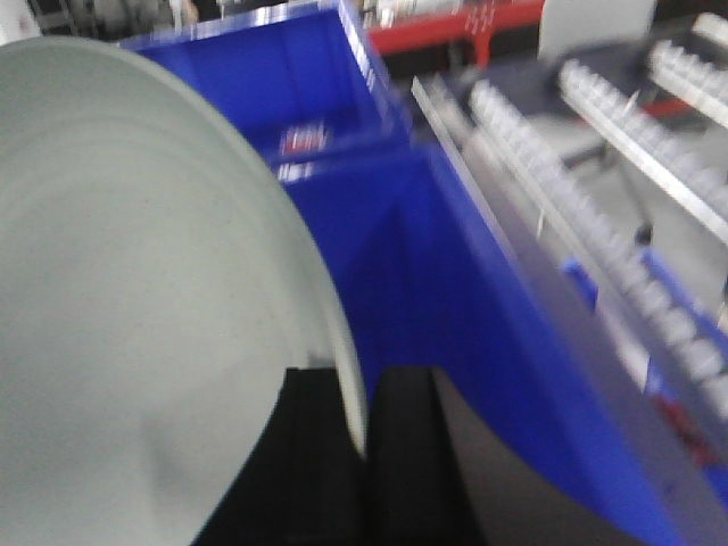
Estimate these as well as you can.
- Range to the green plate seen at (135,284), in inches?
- 6.1 in
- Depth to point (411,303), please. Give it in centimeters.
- 53.4 cm
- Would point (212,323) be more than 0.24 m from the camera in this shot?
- No
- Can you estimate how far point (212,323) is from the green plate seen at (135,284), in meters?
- 0.026 m
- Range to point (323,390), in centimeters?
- 10.1 cm
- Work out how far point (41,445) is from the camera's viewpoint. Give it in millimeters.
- 168 mm
